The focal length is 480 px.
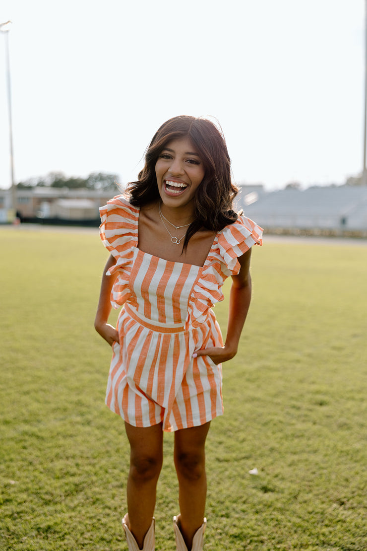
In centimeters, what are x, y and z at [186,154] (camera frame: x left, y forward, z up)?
(-1, 186, 47)

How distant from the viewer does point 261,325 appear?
615 cm

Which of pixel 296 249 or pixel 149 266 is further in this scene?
pixel 296 249

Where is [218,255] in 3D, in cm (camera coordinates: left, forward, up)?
(-14, 191, 8)

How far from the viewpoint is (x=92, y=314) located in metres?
6.55

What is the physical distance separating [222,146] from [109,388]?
3.68 ft

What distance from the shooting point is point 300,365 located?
4.61 meters

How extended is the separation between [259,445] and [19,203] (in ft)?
248

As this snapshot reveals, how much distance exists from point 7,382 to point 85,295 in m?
4.23

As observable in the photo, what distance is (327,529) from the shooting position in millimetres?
2293

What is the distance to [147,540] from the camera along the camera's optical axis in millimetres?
2020

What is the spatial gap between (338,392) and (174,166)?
2772mm

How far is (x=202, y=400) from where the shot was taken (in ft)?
6.55

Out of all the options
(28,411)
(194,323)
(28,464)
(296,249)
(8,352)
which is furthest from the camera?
(296,249)

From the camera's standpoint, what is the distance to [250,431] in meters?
3.23

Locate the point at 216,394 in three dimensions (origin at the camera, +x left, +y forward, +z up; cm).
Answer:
(-14, 204, -51)

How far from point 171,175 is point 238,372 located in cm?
284

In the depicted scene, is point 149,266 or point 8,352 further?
point 8,352

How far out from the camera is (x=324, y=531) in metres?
2.28

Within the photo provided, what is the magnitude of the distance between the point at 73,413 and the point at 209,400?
5.82 ft

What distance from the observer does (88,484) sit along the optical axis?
2.62 metres

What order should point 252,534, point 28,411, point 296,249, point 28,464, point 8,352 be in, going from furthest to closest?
point 296,249
point 8,352
point 28,411
point 28,464
point 252,534

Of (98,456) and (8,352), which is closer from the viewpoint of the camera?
(98,456)
